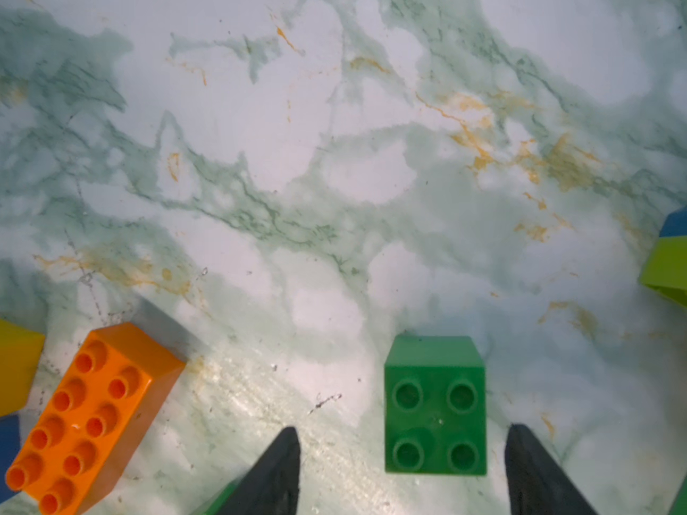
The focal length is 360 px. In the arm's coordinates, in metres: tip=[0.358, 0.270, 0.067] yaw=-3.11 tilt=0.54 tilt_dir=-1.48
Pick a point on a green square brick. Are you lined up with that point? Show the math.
Green square brick: pixel (435, 405)
Where the gripper would land: (397, 419)
Error right in the image ≈ 0.011 m
Error up in the image ≈ 0.004 m
Image right, in the arm's axes = (cos(yaw), sin(yaw)) = (cos(-3.11), sin(-3.11)) = (-1.000, -0.032)
Image up, in the arm's axes = (-sin(yaw), cos(yaw)) = (0.032, -1.000)
Move = error right × image right + error up × image up = 0.011 × (-1.000, -0.032) + 0.004 × (0.032, -1.000) = (-0.011, -0.004) m
New position = tip + move = (0.358, 0.270) + (-0.011, -0.004) = (0.347, 0.266) m
Distance to move = √((-0.011)² + (-0.004)²) = 0.012 m
Lined up (within 0.02 m)? 0.012 < 0.02, so yes
